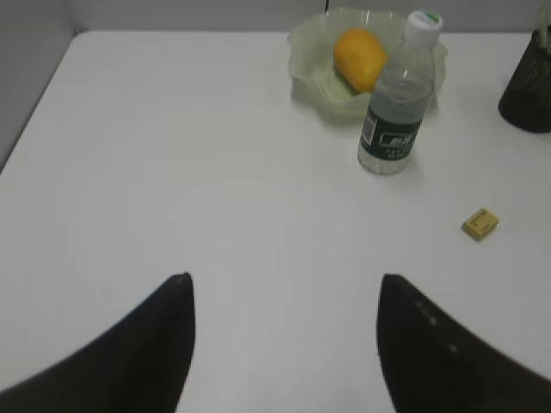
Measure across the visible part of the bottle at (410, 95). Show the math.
Actual size ≈ 5.5 cm
Edges: (376, 83), (429, 102)
Size in the image = sqrt((429 - 376)^2 + (102 - 83)^2) = 56 px
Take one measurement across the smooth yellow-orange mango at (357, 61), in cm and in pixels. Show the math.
Actual size ≈ 6.4 cm
Edges: (342, 75), (379, 43)
Size in the image = sqrt((379 - 342)^2 + (75 - 43)^2) = 49 px
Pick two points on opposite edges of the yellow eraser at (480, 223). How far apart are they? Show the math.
Actual size ≈ 2.2 cm
Edges: (473, 216), (489, 232)
Size in the image = sqrt((489 - 473)^2 + (232 - 216)^2) = 23 px
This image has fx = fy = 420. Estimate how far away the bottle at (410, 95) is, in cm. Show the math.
Depth = focal length * actual size / size in the image = 420 * 5.5 / 56 = 41.2 cm
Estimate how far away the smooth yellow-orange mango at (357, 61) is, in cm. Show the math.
Depth = focal length * actual size / size in the image = 420 * 6.4 / 49 = 54.9 cm
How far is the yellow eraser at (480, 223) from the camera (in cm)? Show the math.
Depth = focal length * actual size / size in the image = 420 * 2.2 / 23 = 40.2 cm
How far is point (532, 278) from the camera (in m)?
0.408
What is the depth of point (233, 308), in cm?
38.1
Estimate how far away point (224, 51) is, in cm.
64.4
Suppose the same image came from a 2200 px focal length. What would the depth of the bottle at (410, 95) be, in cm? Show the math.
Depth = focal length * actual size / size in the image = 2200 * 5.5 / 56 = 216.1 cm
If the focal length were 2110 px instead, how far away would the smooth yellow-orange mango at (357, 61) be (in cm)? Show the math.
Depth = focal length * actual size / size in the image = 2110 * 6.4 / 49 = 275.6 cm
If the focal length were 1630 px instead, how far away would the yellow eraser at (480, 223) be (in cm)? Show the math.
Depth = focal length * actual size / size in the image = 1630 * 2.2 / 23 = 155.9 cm
